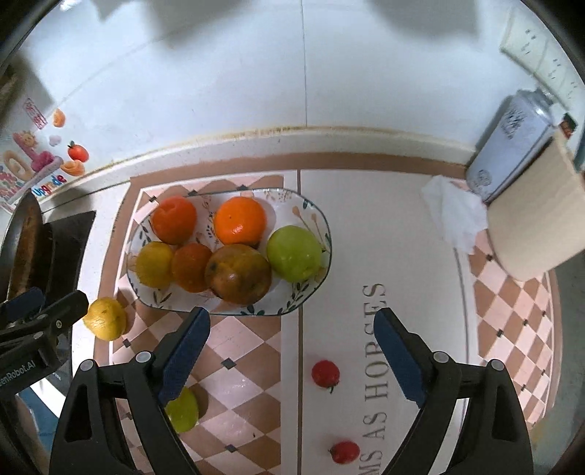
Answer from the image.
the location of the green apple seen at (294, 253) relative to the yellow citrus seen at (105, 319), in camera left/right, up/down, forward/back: 0.24 m to the right, 0.09 m up and 0.01 m forward
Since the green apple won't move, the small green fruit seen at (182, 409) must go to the right in the image to meet it.
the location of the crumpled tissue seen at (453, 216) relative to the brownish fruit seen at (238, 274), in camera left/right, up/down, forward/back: 0.29 m to the right, 0.07 m up and 0.07 m forward
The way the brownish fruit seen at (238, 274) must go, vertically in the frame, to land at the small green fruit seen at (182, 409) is down.
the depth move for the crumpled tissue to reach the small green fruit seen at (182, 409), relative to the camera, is closer
